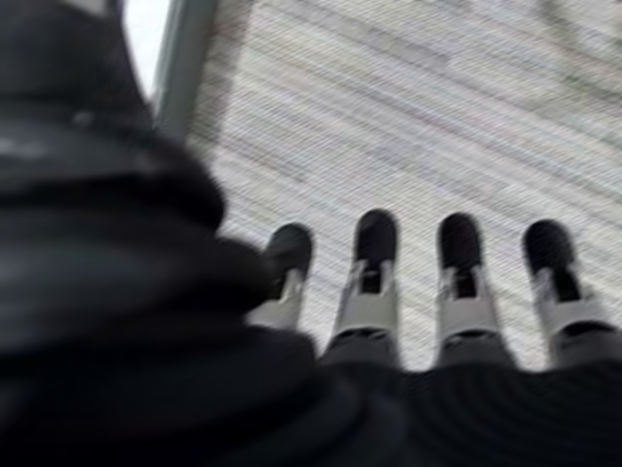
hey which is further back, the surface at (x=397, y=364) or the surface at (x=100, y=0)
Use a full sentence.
Between the surface at (x=100, y=0) and the surface at (x=397, y=364), the one that lies farther from the camera is the surface at (x=397, y=364).
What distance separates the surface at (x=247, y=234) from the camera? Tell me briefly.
The camera is separated from the surface at (x=247, y=234) by 0.735m.
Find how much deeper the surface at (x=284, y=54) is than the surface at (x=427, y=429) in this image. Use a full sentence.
The extra depth of the surface at (x=284, y=54) over the surface at (x=427, y=429) is 0.573m.
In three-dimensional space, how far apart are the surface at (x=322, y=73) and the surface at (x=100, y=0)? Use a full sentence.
Between the surface at (x=322, y=73) and the surface at (x=100, y=0), the distance is 0.583m.
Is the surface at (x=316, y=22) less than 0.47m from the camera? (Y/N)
N
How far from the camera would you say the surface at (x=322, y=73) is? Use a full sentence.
Seen from the camera, the surface at (x=322, y=73) lies at a depth of 0.637m.
